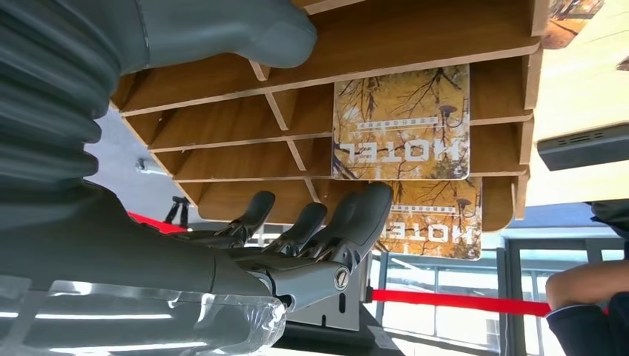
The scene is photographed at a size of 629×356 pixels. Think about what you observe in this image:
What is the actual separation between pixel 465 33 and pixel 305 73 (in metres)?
0.056

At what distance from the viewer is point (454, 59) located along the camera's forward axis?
9.8 cm

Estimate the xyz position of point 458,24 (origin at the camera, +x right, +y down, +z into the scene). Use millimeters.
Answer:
(47, -51, 102)

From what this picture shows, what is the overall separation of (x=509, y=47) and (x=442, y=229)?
80mm

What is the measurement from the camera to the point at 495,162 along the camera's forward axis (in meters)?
0.125

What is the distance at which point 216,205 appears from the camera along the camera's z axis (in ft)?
0.703

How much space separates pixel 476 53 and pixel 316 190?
10.0cm

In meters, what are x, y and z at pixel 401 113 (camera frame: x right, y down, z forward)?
(0.034, -0.026, 0.121)

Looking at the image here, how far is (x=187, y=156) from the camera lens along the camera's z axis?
208mm

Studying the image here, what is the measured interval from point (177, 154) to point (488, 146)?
174 millimetres

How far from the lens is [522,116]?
105 millimetres

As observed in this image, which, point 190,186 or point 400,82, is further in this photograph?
point 190,186

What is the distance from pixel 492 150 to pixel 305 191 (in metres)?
0.098

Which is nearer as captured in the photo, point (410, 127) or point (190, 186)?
point (410, 127)

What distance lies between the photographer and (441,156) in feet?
0.375

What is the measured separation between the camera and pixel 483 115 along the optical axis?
0.111 meters

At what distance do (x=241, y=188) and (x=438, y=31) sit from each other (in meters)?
0.150

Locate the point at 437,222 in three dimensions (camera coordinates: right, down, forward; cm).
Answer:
(5.6, 1.8, 14.4)

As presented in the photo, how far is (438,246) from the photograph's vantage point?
0.144 meters

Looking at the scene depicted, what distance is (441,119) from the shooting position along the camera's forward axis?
115mm
